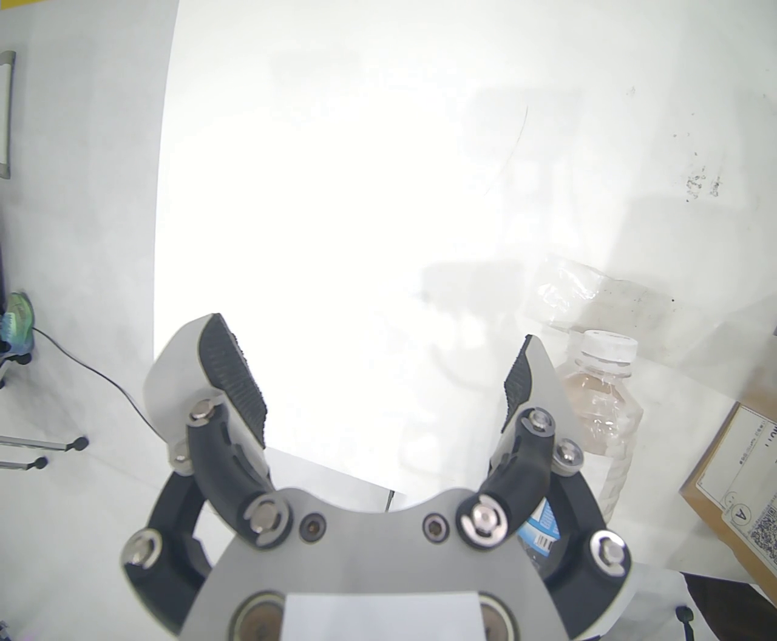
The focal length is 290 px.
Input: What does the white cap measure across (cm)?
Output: Close to 1.8 centimetres.
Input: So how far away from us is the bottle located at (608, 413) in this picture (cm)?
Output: 16.8 centimetres, roughly.
